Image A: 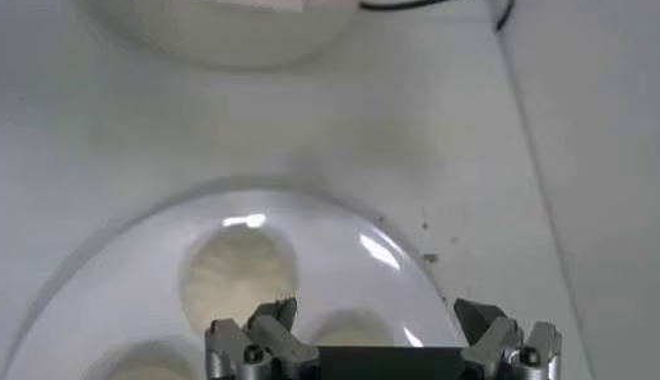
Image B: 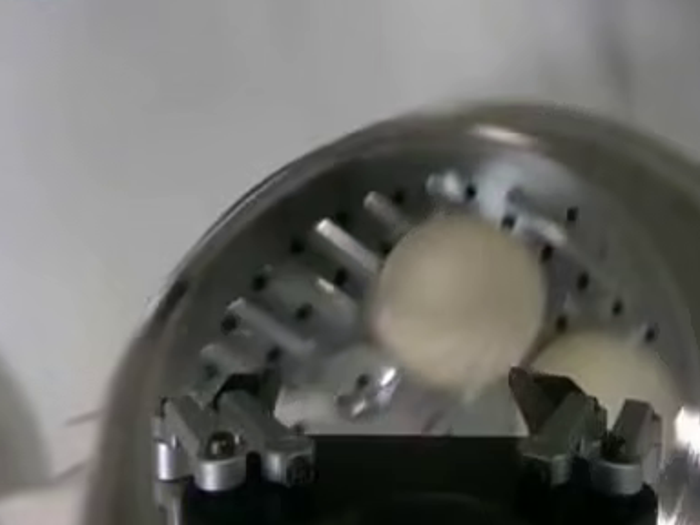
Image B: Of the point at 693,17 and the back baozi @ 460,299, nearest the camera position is the back baozi @ 460,299.
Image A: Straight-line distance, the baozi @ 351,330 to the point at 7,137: 294 millimetres.
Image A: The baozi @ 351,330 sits 330 millimetres from the camera.
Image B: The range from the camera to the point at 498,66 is 432 millimetres.
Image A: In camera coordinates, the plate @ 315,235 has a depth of 344 millimetres.
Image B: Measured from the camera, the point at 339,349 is 279 millimetres away.
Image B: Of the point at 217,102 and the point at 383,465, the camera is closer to the point at 383,465.
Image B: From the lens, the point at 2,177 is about 384 millimetres away.
